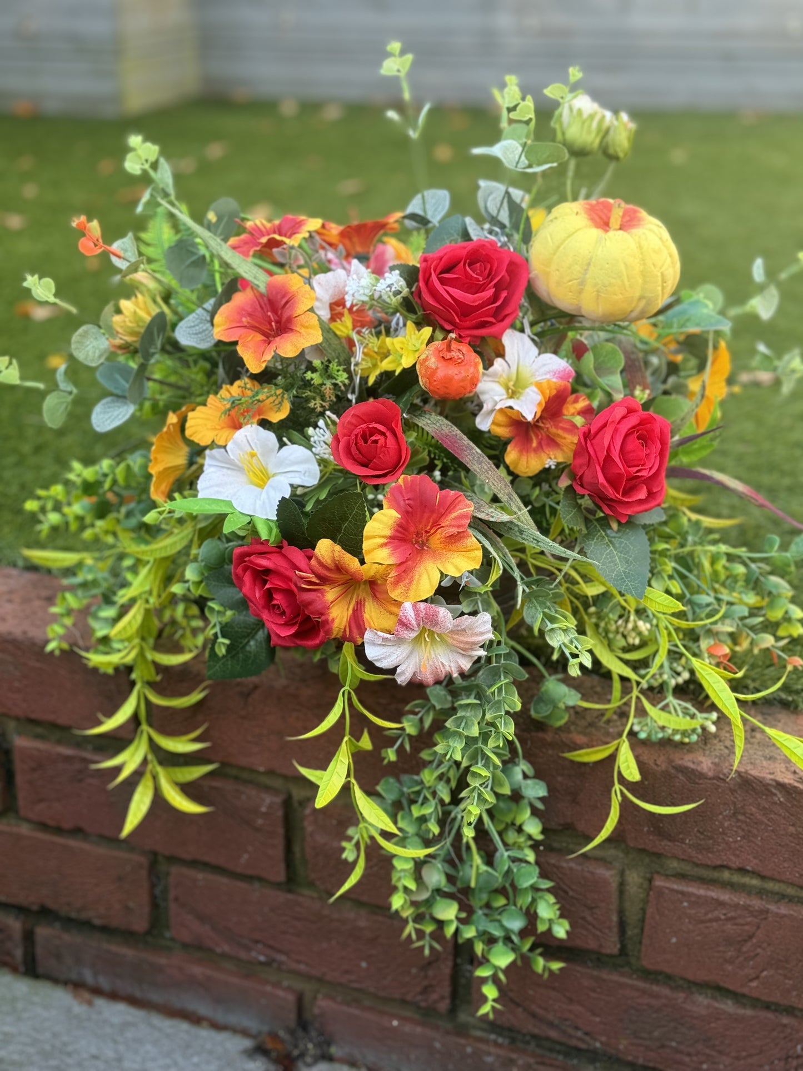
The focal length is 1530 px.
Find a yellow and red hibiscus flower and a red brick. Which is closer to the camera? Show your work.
Yellow and red hibiscus flower: at (421, 537), depth ≈ 91.4 cm
Red brick: at (568, 876), depth ≈ 110.8 cm
Comparison: 91.4 < 110.8
Answer: yellow and red hibiscus flower
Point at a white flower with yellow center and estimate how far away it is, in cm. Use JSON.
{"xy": [256, 471], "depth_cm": 97.4}
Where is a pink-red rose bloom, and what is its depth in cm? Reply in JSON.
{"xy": [622, 459], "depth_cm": 94.1}
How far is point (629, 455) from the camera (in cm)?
94.0
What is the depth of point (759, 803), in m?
1.039
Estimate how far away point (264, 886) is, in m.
1.225
